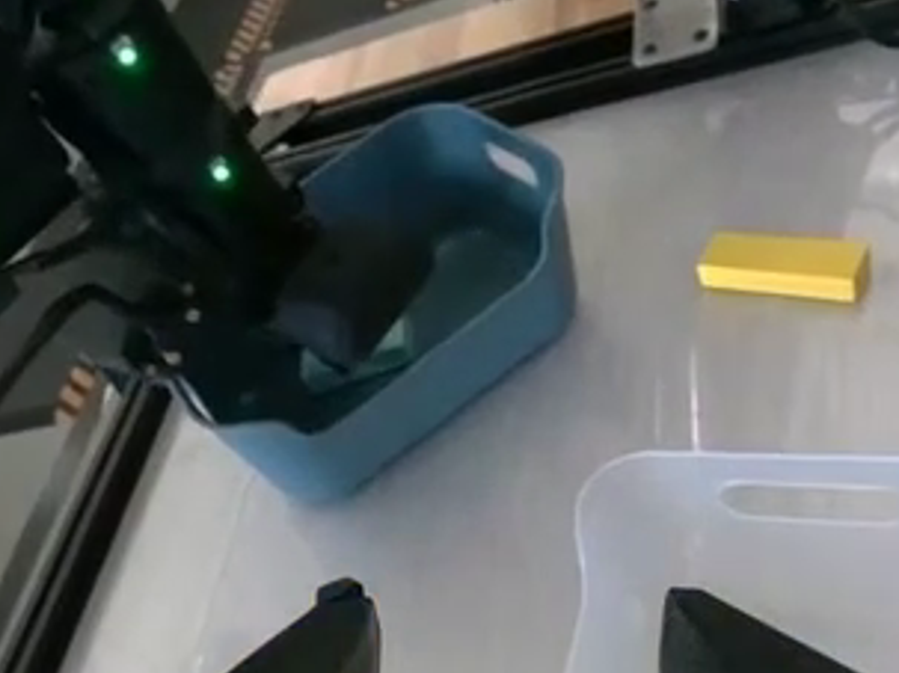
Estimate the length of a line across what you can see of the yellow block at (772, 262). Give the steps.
True size: about 7.4 cm
Edges: (702, 256), (864, 272)
Size in pixels = sqrt((864 - 702)^2 + (272 - 256)^2) = 163 px
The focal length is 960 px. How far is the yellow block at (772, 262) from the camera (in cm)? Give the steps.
Distance from the camera = focal length * true size / size in pixels = 960 * 7.4 / 163 = 43.6 cm
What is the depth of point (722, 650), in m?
0.088
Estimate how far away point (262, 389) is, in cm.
44.1
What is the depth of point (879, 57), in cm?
52.4
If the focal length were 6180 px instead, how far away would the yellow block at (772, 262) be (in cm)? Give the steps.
Distance from the camera = focal length * true size / size in pixels = 6180 * 7.4 / 163 = 280.6 cm
